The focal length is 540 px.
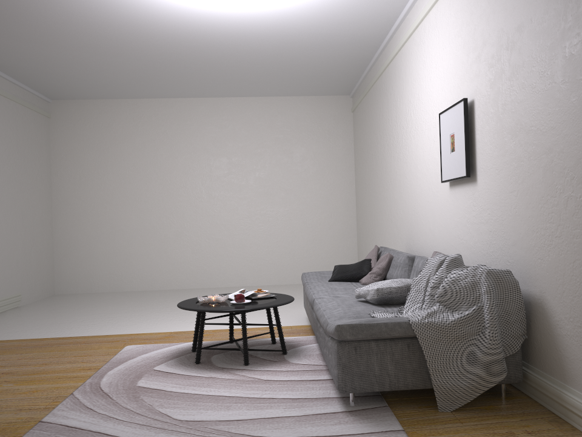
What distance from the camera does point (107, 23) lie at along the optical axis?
18.8ft

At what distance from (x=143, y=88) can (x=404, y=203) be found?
15.5 ft

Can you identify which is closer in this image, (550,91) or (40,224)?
(550,91)

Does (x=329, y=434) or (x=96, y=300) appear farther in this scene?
(x=96, y=300)

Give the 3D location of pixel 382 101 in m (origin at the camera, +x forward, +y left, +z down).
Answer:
(6.87, -1.17, -1.50)

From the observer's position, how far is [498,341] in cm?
287

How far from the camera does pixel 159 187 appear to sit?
9115 millimetres

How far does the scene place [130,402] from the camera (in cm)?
328

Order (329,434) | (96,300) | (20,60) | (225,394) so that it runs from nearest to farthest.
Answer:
(329,434) → (225,394) → (20,60) → (96,300)

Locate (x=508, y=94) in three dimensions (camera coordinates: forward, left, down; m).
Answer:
(3.26, -1.34, -0.76)

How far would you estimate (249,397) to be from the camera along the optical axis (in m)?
3.28

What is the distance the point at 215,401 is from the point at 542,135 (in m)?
2.41

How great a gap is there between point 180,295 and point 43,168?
120 inches

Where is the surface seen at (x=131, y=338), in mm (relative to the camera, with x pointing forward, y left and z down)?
(5186, 1515, 1147)

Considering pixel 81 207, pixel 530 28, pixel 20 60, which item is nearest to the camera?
pixel 530 28

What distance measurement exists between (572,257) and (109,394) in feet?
9.34

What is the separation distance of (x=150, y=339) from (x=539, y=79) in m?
3.98

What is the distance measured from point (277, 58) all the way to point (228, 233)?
10.7 ft

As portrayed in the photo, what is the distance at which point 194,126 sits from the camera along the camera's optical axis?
9141mm

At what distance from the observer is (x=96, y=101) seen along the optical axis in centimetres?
908

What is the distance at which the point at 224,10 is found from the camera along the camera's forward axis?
5418 millimetres

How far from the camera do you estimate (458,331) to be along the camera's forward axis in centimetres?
294
